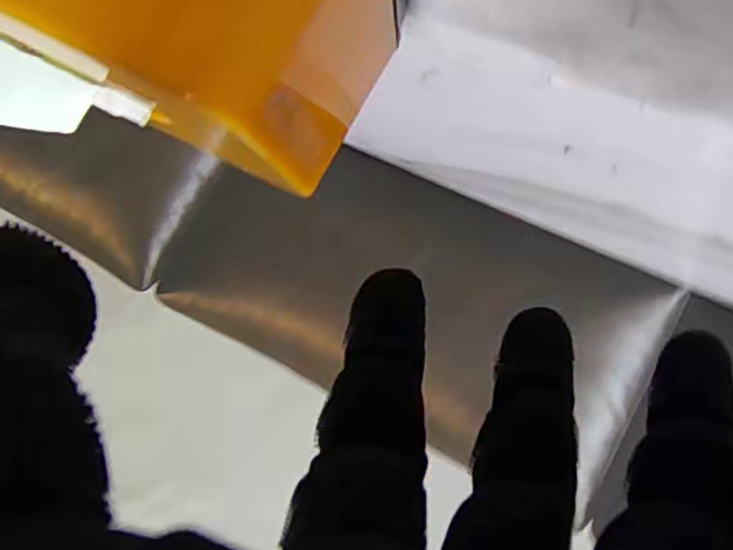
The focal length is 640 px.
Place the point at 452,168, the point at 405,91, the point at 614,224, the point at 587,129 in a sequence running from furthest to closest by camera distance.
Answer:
the point at 452,168 → the point at 614,224 → the point at 405,91 → the point at 587,129

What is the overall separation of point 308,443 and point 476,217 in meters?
0.213

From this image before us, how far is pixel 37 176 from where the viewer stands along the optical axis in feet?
2.021

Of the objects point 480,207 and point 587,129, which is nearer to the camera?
point 587,129

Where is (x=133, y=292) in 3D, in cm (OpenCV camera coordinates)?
(-18.5, 1.3, 56.6)

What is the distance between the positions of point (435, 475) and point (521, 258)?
0.563 feet

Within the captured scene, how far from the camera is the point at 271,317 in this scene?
1.714 ft

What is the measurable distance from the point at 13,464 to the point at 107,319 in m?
0.531

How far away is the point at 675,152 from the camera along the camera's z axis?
0.221m

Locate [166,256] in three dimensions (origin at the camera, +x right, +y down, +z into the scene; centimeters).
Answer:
(-16.0, -1.7, 56.2)

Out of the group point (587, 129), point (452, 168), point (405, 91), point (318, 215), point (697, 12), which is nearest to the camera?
point (697, 12)

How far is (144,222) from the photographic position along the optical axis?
576 mm

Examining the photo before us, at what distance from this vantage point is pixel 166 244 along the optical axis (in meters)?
0.566

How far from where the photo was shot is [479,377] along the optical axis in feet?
1.538

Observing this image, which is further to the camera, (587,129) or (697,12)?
(587,129)

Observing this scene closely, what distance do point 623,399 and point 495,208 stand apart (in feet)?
0.570

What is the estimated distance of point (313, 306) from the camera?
1.690 feet

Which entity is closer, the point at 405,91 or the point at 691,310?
the point at 405,91

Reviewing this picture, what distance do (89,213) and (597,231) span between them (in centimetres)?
43.0

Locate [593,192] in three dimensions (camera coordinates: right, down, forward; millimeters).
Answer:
(121, -44, 323)

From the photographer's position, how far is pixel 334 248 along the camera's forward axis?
52.3 cm

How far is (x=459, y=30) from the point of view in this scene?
21.7 centimetres

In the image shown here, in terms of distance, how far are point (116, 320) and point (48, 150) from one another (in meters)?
0.177
